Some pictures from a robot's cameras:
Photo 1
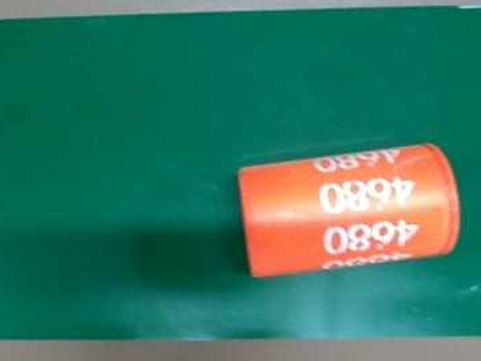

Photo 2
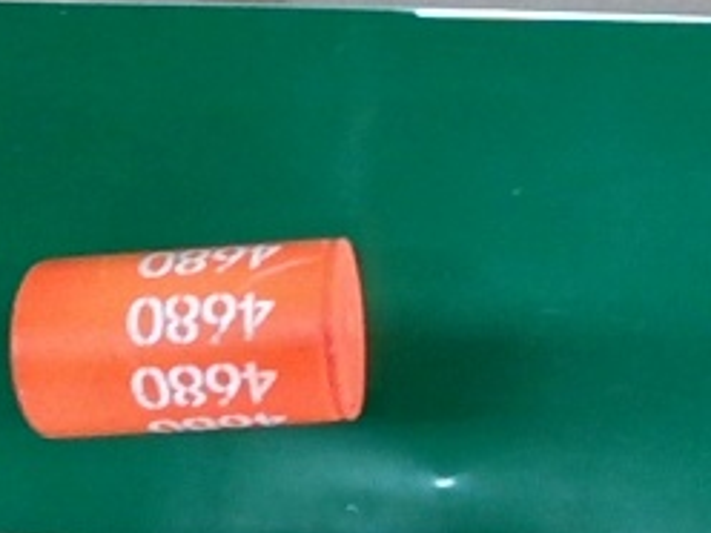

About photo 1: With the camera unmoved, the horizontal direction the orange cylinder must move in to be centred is left.
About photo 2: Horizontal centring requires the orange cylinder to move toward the right.
